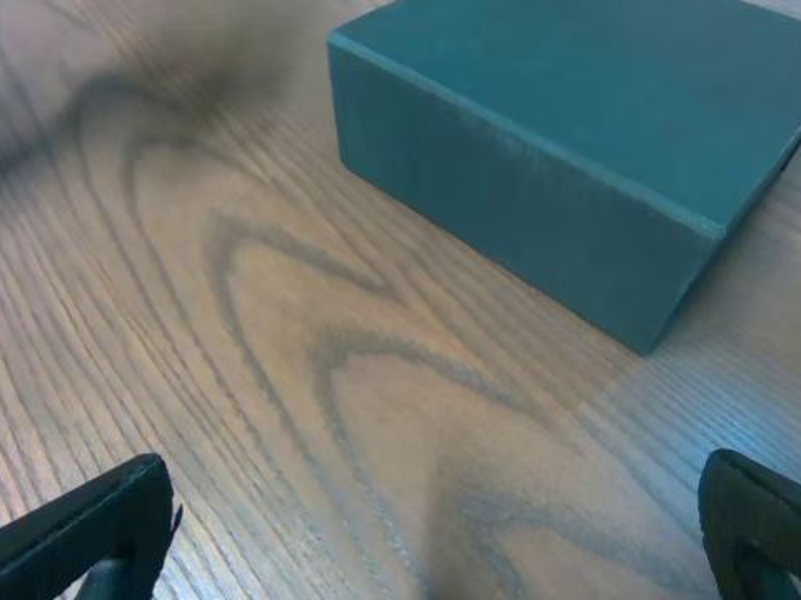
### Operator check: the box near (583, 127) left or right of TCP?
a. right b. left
a

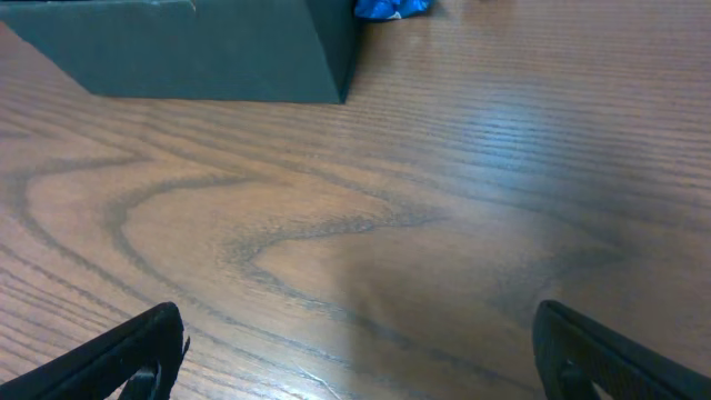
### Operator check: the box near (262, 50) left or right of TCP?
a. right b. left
b

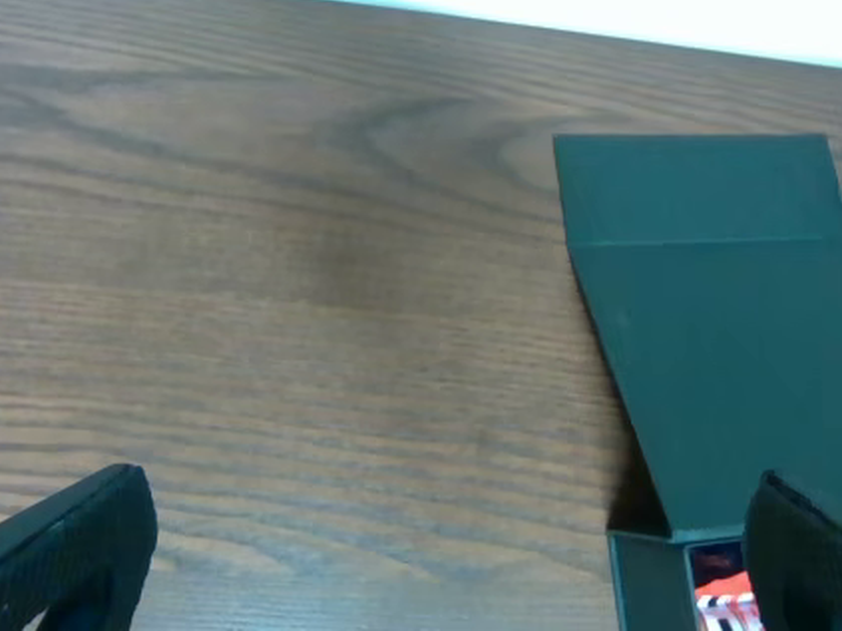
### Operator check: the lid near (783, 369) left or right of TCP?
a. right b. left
a

